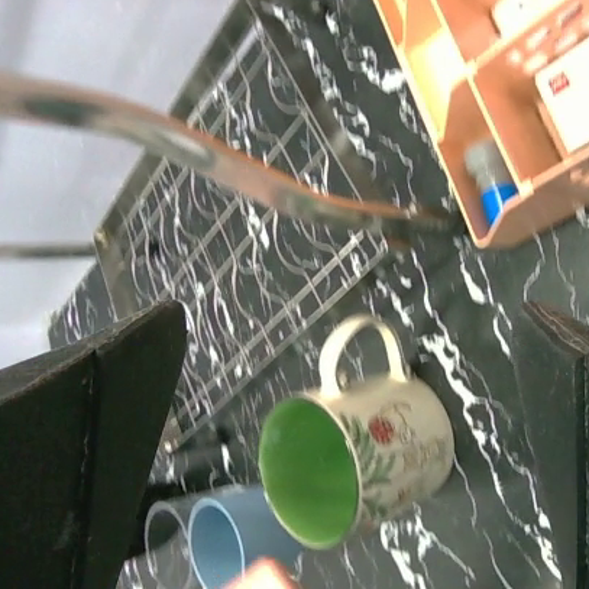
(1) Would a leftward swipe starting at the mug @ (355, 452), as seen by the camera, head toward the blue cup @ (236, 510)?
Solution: yes
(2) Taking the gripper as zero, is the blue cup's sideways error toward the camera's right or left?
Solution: left
